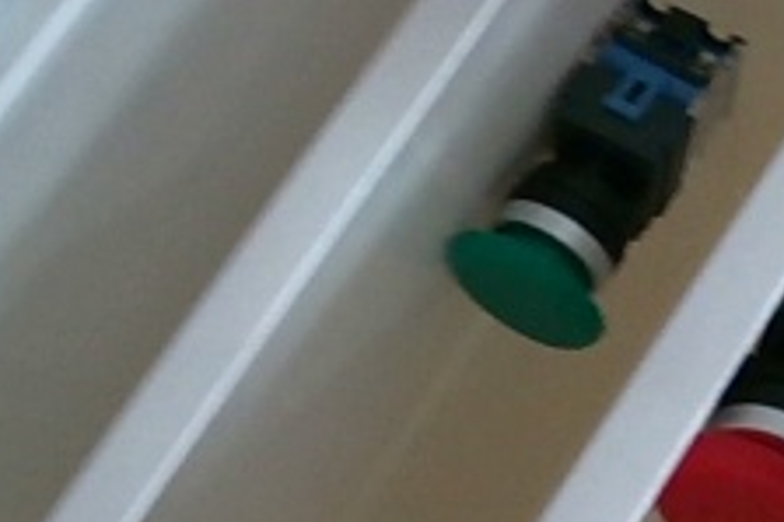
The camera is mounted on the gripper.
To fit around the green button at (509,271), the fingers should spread 4 centimetres.
